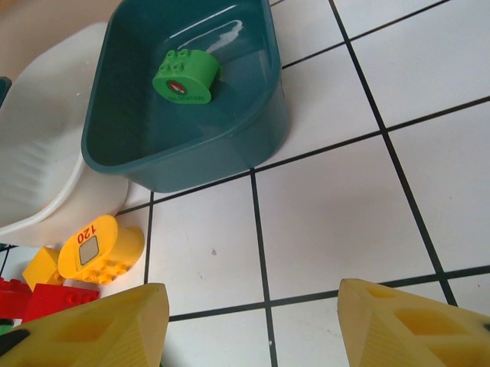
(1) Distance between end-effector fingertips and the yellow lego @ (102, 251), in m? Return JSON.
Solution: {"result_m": 0.174}
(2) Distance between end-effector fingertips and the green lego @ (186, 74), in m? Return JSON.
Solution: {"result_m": 0.223}
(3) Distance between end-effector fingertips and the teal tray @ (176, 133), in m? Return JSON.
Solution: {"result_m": 0.226}
